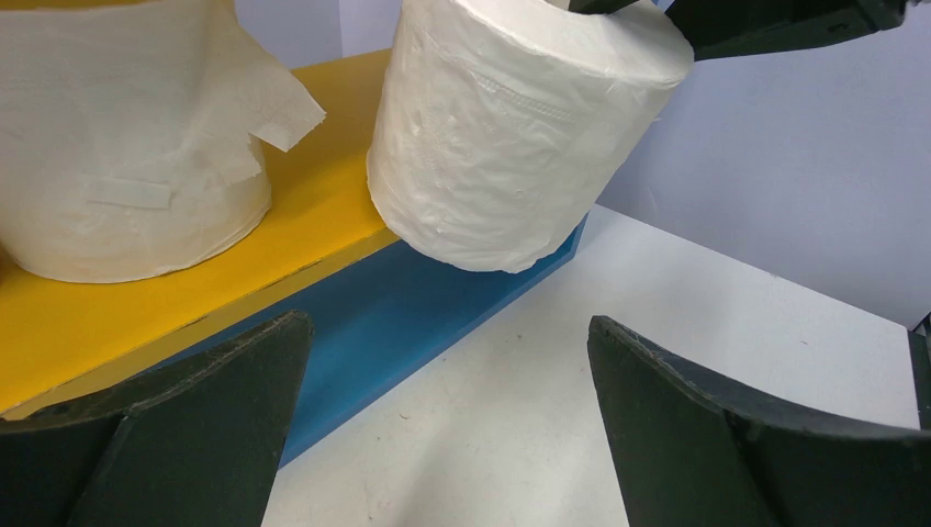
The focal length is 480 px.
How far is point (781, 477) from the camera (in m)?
0.06
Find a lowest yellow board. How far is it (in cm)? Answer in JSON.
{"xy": [86, 332], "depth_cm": 17.0}
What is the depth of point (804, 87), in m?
0.41
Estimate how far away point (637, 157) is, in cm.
51.8
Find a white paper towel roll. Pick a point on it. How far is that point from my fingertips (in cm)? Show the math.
Where the fingertips would meet: pixel (446, 323), depth ≈ 14.9 cm
White paper towel roll: pixel (531, 85), depth ≈ 14.0 cm
Ahead = object depth - fingertip depth = 14.0 - 14.9 = -0.9 cm
Right of the fingertips ≈ 2.6 cm
Down from the fingertips ≈ -7.1 cm
Total distance = √(ahead² + right² + down²) = √((-0.9)² + 2.6² + (-7.1)²) = 7.6 cm
